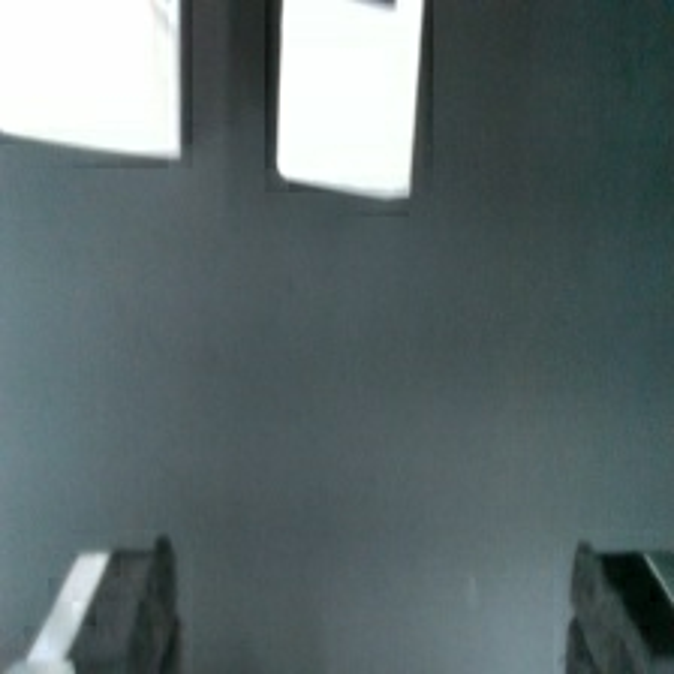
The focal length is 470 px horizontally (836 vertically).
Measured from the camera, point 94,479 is fourteen centimetres away.
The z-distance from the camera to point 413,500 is fifteen centimetres.
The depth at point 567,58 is fourteen centimetres.
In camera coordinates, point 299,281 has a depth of fourteen centimetres.
